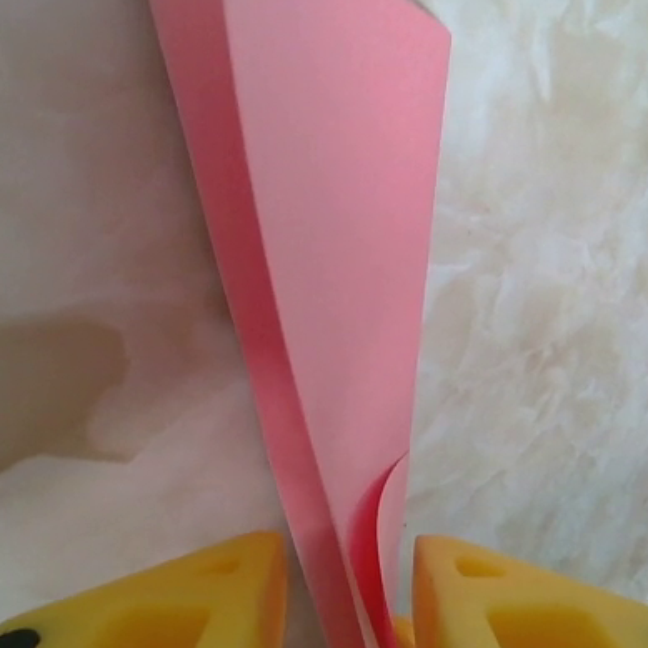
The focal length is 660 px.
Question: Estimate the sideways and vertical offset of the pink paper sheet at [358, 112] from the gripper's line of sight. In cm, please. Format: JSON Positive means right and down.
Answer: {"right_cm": 0.1, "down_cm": -5.3}

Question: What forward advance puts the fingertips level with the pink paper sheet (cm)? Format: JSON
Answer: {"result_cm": 6.4}

